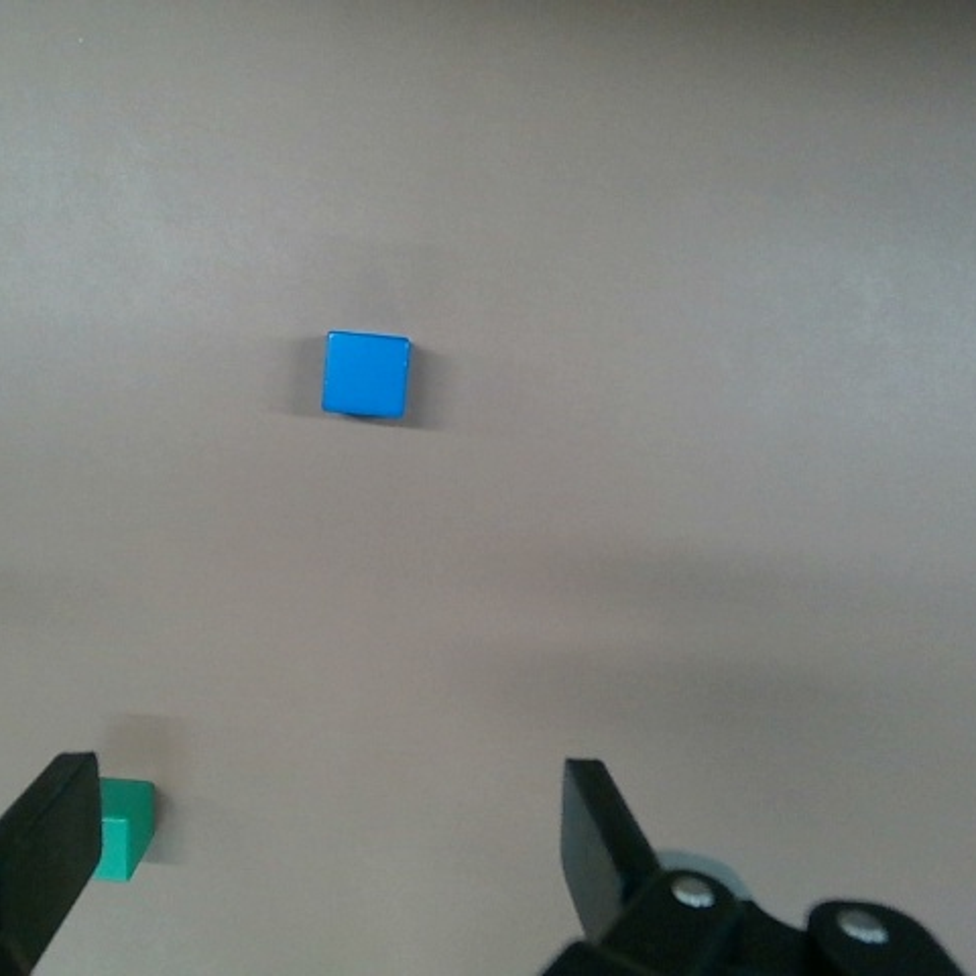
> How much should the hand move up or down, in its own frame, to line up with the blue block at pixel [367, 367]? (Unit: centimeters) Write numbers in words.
ten centimetres up
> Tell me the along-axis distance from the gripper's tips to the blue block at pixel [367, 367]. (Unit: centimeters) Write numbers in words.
thirty-three centimetres
